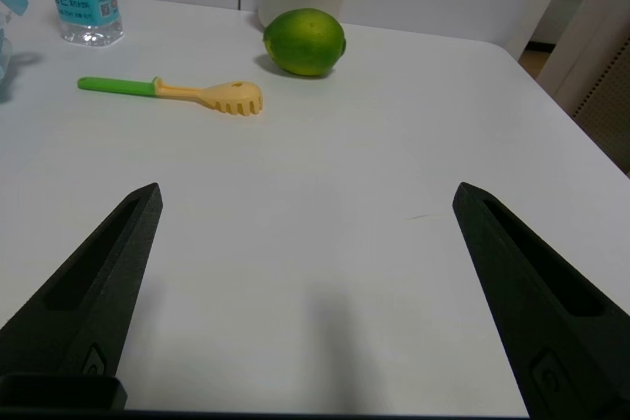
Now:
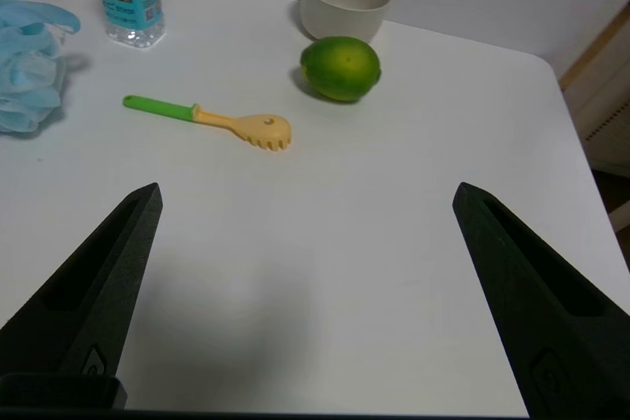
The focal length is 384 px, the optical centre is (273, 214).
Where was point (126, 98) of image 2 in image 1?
[80, 80]
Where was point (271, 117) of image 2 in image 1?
[239, 82]
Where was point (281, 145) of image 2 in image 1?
[252, 109]
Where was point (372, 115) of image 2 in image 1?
[342, 87]
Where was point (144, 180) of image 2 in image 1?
[102, 145]
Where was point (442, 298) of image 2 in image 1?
[455, 228]
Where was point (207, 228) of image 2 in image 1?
[178, 181]
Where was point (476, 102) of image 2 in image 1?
[442, 75]
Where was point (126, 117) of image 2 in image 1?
[81, 97]
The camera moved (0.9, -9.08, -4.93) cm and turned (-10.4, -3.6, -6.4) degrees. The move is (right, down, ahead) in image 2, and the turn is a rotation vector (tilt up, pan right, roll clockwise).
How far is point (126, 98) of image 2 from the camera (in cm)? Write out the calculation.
Match in image 1: (80, 80)
Lens distortion: small
With the camera's turn undone = (80, 80) rotated by (10.4, 3.6, 6.4) degrees = (115, -20)
Parallax in y = -20 − 98 = -118 px
Pixels from centre = -20 − 214 = -234 px
Depth = (focal length × move down − pixels from centre × move ahead) ÷ parallax = (384 × (-9.08) − (-234) × (-4.93)) ÷ (-118) = (-3486.72 − 1153.62) ÷ (-118) = -4640.34 ÷ (-118) = 39.3 cm
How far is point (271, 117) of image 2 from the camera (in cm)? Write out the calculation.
Match in image 1: (239, 82)
Lens distortion: small
With the camera's turn undone = (239, 82) rotated by (10.4, 3.6, 6.4) degrees = (282, -3)
Parallax in y = -3 − 117 = -120 px
Pixels from centre = -3 − 214 = -217 px
Depth = (focal length × move down − pixels from centre × move ahead) ÷ parallax = (384 × (-9.08) − (-217) × (-4.93)) ÷ (-120) = (-3486.72 − 1069.81) ÷ (-120) = -4556.53 ÷ (-120) = 38.0 cm
